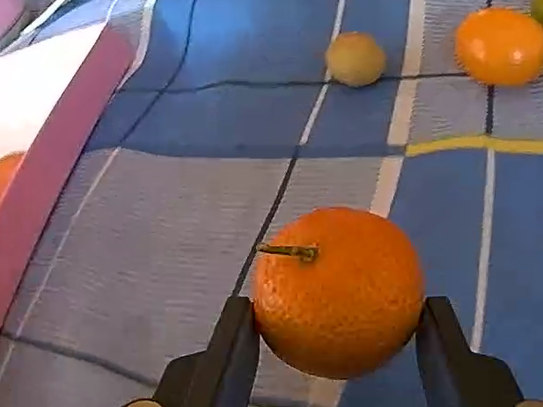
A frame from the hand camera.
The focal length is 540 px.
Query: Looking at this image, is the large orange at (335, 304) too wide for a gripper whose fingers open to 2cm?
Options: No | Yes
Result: Yes
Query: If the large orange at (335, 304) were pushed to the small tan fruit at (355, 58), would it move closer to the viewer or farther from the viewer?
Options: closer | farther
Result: farther
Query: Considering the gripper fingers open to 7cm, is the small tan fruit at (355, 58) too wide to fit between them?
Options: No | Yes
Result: No
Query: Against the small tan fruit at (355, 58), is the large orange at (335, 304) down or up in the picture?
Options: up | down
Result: down
